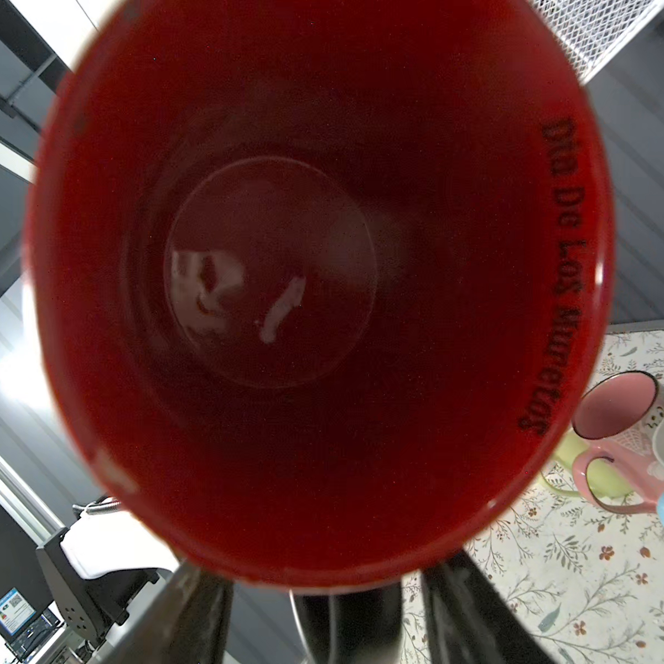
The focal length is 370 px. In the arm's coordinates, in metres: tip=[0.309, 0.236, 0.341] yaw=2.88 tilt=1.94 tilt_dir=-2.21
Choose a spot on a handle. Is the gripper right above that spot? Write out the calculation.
Handle: at (596, 452)
Spot straight below the gripper: below the image
Gap right in the image ≈ 0.155 m
Gap up in the image ≈ 0.269 m
Image right, in the arm's axes = (cos(yaw), sin(yaw)) = (cos(2.88), sin(2.88)) = (-0.966, 0.259)
Image up, in the arm's axes = (-sin(yaw), cos(yaw)) = (-0.259, -0.966)
Move = gap right × image right + gap up × image up = 0.155 × (-0.966, 0.259) + 0.269 × (-0.259, -0.966) = (-0.219, -0.220) m
Target = tip + move = (0.309, 0.236) + (-0.219, -0.220) = (0.090, 0.016) m
Distance to move = √((-0.219)² + (-0.220)²) = 0.310 m
Lined up (within 0.02 m)? 0.310 ≥ 0.02, so no
